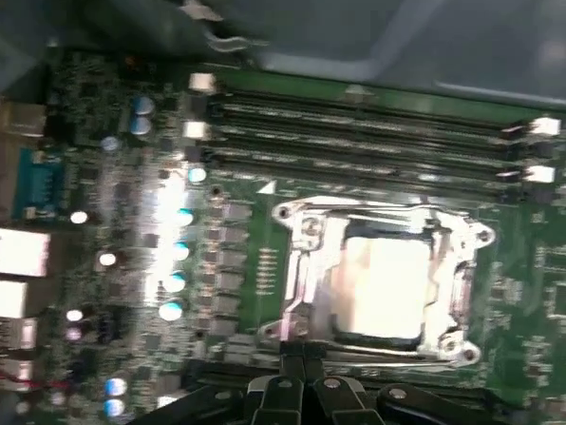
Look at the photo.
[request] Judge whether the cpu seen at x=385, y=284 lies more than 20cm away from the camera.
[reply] No
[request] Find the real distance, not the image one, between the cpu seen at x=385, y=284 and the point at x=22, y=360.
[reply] 16.0cm
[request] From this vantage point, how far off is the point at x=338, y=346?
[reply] 17.3cm
